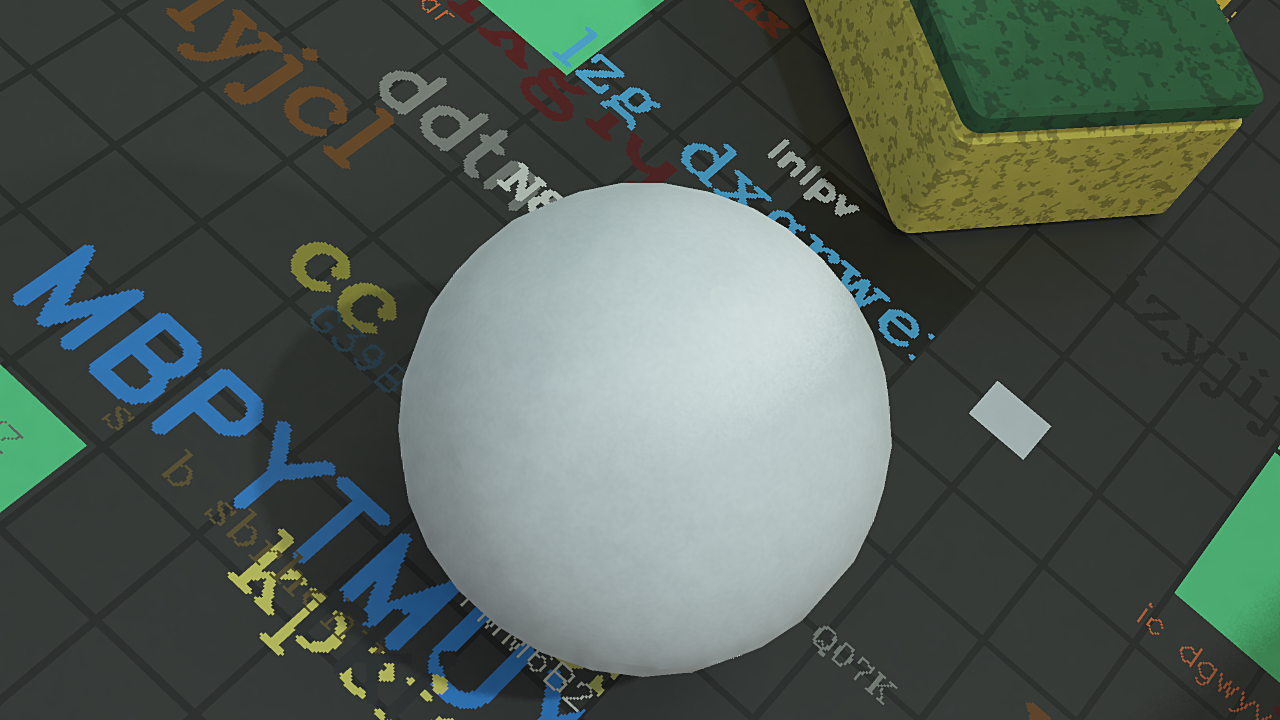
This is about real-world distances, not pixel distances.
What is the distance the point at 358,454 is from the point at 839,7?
12.6 centimetres

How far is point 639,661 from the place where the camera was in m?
0.254

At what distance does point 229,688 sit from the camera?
0.269 m

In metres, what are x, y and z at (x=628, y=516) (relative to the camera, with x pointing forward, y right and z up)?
(0.238, -0.001, -0.019)

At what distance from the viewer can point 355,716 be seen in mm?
272

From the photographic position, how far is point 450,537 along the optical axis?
0.252 meters

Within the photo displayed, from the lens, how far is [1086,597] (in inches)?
12.51

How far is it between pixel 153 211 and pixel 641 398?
105 millimetres

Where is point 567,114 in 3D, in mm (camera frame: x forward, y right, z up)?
(338, -12, 42)

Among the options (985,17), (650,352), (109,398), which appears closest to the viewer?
(650,352)

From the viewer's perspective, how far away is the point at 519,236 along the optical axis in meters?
0.255

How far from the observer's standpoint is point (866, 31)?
0.347 metres

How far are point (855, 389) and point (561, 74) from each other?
11.4 centimetres

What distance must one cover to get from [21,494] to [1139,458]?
0.182 m

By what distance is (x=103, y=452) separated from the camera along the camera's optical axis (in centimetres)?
28.1

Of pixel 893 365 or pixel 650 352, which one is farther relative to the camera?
pixel 893 365

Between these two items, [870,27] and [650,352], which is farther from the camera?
[870,27]

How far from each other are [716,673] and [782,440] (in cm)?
6.3

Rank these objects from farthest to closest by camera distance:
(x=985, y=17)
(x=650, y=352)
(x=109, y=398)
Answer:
(x=985, y=17) > (x=109, y=398) > (x=650, y=352)

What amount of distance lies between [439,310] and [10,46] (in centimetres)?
10.1

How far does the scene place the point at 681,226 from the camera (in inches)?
9.83

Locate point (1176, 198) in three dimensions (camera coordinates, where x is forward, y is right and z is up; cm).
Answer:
(36.2, 9.8, 3.0)
